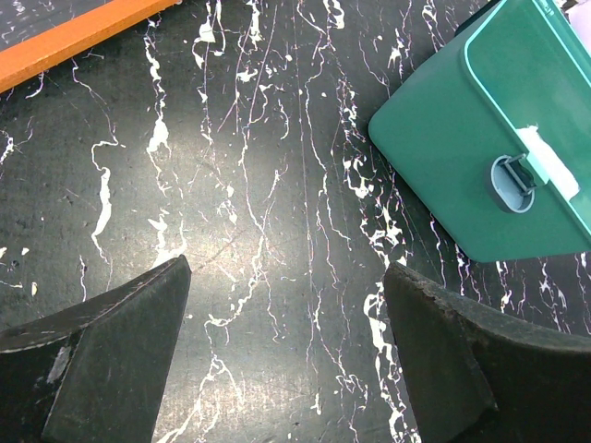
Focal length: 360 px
Operator: How far is the spot at (516,292) from me, looking through this camera, in m? Tell me briefly.
Robot: From the lens, the spot at (516,292) is about 0.427 metres away.
Operator: What depth would a depth sensor at the camera report for the spot at (518,181), in m? Tell me briefly.
Robot: The distance between the lens and the spot at (518,181) is 0.286 metres.
Operator: How much farther than the spot at (406,275) is the spot at (512,201) from the camera, in m? Tell me briefly.
Robot: The range offset of the spot at (512,201) beyond the spot at (406,275) is 0.163 metres.
